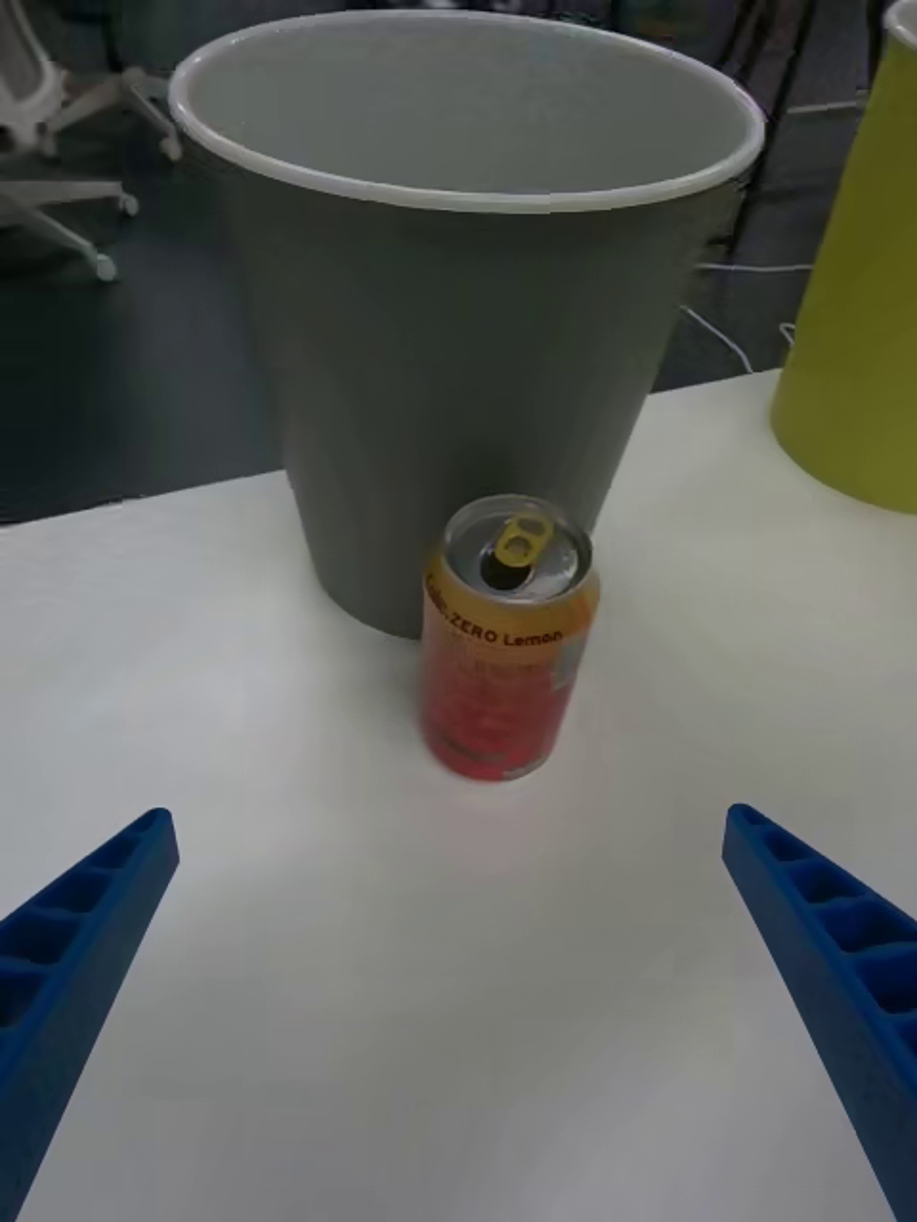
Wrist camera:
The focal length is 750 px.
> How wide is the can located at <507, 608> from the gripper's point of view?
about 5.9 centimeters
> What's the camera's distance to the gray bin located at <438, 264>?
about 21.9 centimeters
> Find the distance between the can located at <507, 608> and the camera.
about 25.1 centimeters
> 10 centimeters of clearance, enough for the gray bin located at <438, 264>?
no
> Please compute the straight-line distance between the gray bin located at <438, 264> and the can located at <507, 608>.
about 10.8 centimeters
